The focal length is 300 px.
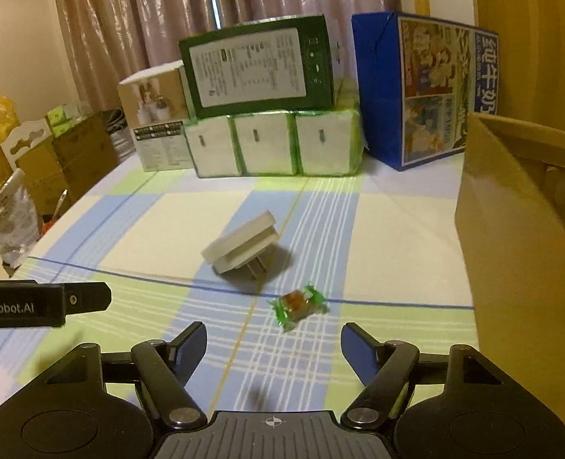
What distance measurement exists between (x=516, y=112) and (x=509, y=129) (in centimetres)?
40.2

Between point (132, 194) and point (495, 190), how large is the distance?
19.69 inches

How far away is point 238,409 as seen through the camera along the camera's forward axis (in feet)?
0.592

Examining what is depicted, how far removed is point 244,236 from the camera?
0.828 feet

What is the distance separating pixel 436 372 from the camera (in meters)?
0.077

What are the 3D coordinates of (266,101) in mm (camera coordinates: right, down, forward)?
(-20, -172, 382)

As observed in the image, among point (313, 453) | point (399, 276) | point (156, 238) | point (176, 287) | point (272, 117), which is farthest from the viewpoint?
point (272, 117)

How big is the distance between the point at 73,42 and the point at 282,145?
1.827m

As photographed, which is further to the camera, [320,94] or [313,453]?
[320,94]

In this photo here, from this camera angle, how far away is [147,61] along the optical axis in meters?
1.294

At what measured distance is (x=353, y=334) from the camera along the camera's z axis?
0.115 meters

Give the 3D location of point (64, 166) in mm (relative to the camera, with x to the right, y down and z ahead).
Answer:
(-822, -260, 928)

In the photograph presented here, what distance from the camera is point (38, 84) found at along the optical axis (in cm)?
122.8

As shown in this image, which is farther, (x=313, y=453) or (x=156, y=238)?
(x=156, y=238)

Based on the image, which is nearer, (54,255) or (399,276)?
(399,276)

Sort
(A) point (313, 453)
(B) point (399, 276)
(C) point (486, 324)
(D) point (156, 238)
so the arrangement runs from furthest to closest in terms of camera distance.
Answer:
(D) point (156, 238)
(B) point (399, 276)
(C) point (486, 324)
(A) point (313, 453)

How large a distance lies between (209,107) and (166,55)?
4.006 feet

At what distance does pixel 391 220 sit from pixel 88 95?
6.353 feet

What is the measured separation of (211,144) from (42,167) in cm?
95.0

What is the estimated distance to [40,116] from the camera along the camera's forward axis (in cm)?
130.1

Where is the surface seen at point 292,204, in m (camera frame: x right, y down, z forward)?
(0.012, -0.031, 0.377)

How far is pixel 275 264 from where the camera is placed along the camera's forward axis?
296 mm

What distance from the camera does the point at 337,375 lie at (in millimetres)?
194
